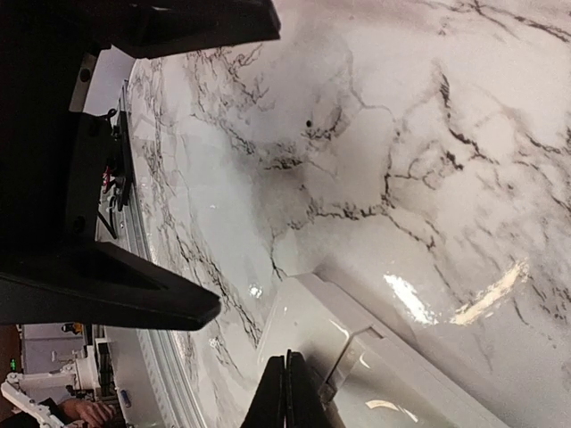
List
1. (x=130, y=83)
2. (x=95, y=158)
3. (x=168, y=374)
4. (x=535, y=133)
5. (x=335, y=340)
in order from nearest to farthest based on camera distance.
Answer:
(x=535, y=133) → (x=335, y=340) → (x=95, y=158) → (x=168, y=374) → (x=130, y=83)

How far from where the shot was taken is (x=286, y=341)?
98 millimetres

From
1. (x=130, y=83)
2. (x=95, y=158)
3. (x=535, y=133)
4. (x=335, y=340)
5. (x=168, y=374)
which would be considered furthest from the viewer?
(x=130, y=83)

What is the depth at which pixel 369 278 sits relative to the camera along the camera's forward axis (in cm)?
9.5

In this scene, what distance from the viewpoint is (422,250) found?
81mm

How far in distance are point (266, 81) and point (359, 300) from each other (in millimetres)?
111

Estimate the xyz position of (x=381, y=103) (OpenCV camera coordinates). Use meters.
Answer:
(0.034, -0.036, 0.093)

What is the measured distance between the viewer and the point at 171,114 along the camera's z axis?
25.8 centimetres

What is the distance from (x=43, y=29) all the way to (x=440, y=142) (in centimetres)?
12.8

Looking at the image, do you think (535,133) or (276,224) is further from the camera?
(276,224)

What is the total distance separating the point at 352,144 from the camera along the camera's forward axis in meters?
0.10

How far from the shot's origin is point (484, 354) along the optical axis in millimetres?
63

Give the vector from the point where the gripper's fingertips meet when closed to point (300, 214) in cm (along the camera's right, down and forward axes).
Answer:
(0.6, -5.0, 2.8)

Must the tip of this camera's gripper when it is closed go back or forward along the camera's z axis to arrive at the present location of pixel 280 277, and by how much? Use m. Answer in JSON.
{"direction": "forward", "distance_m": 0.036}

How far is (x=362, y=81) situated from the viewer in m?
0.10

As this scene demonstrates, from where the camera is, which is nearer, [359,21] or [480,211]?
[480,211]

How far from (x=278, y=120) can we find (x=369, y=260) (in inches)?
2.97

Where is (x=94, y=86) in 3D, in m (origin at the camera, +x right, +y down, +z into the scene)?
(-0.386, -0.261, 0.528)

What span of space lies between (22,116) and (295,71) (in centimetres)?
11.0

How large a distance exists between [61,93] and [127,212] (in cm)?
33.6

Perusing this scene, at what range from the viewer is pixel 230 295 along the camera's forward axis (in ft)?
0.53

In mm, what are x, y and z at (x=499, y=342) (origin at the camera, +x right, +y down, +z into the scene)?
(57, 34, 60)

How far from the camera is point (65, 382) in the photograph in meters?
0.71

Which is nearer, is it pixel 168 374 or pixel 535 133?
pixel 535 133

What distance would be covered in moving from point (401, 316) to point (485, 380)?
3.3cm

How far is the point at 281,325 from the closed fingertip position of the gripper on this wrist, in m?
0.01

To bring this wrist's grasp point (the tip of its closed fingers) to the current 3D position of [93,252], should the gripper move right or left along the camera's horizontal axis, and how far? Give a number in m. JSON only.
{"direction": "left", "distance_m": 0.069}
